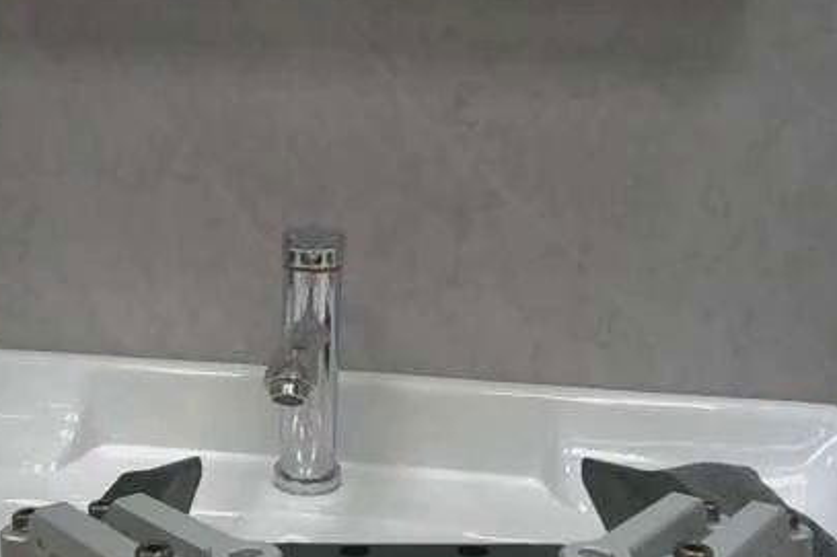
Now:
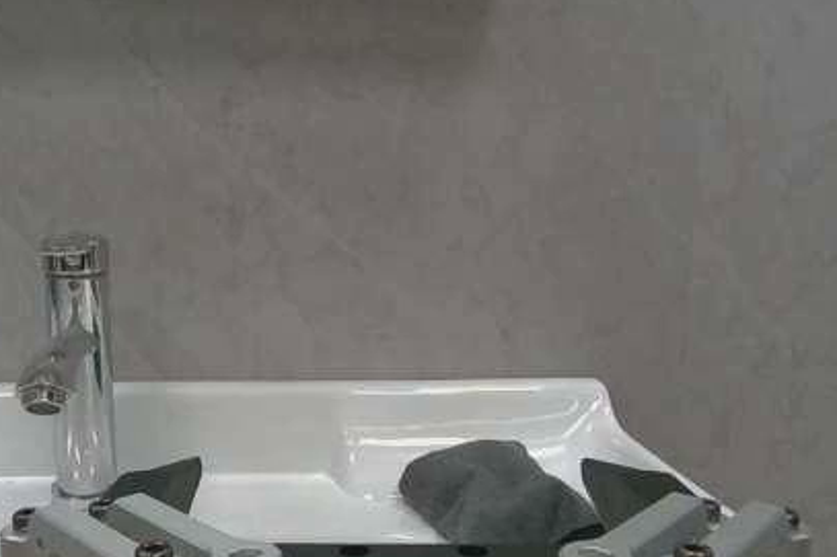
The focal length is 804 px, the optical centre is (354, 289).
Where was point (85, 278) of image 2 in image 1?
[321, 272]
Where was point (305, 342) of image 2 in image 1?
[523, 343]
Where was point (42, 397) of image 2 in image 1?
[288, 389]
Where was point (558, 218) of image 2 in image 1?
[807, 230]
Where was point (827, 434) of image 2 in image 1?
out of view
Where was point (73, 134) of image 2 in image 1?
[309, 128]
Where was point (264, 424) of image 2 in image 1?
[478, 423]
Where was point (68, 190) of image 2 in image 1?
[301, 181]
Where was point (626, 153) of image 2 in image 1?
out of view
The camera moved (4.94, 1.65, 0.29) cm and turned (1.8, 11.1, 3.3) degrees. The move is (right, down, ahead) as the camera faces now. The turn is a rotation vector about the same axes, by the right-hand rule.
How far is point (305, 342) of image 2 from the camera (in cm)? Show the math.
In image 1: (523, 343)
Lens distortion: small
Without the rotation = (523, 343) rotated by (-1.8, -11.1, -3.3) degrees = (369, 362)
Disparity in x = 369 − 305 = 64 px
Pixels from centre = 369 − 354 = 15 px
Depth = (focal length × move right − pixels from centre × move ahead) / disparity = (804 × 4.94 − 15 × 0.29) / 64 = (3971.76 − 4.35) / 64 = 3967.41 / 64 = 62.0 cm
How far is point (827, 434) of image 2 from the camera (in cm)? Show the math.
In image 1: out of view, so can't triangulate
Depth by eye ≈ 67.7 cm
